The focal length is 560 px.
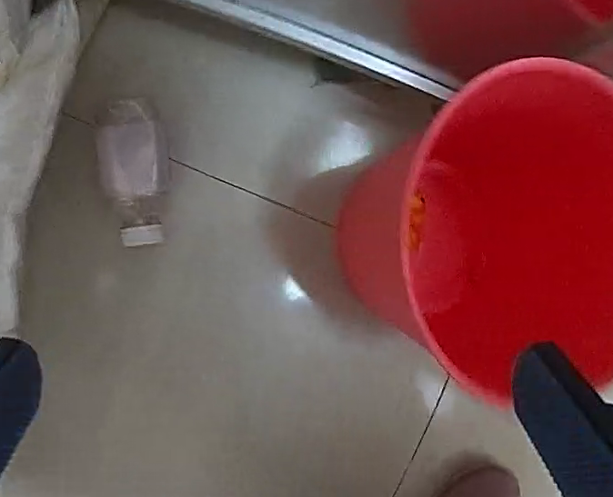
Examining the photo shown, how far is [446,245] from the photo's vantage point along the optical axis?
45.3 centimetres

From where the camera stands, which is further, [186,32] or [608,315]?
[186,32]

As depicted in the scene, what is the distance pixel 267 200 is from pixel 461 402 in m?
0.245

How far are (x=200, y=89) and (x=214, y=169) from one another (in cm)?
6.6

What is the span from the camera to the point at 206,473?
16.92 inches

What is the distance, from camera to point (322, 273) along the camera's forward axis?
1.468 feet

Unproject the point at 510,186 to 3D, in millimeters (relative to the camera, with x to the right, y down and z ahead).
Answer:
(162, -46, 420)

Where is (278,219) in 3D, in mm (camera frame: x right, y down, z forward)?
(-22, -23, 441)

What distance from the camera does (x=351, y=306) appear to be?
453 mm

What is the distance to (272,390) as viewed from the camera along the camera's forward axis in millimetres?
441

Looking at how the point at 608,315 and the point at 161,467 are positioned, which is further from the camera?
the point at 161,467

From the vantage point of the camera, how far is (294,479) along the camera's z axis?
17.51 inches

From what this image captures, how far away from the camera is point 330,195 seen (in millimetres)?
451

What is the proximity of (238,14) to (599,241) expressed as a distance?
1.091 feet

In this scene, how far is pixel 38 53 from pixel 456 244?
1.139ft

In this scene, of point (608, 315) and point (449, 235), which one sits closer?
point (608, 315)

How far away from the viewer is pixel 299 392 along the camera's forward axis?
1.463ft

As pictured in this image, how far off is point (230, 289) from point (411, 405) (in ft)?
0.604

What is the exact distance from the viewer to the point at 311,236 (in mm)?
445

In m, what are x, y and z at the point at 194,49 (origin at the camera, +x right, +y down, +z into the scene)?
(-0.091, -0.161, 0.427)

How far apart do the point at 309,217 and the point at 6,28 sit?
0.879 ft
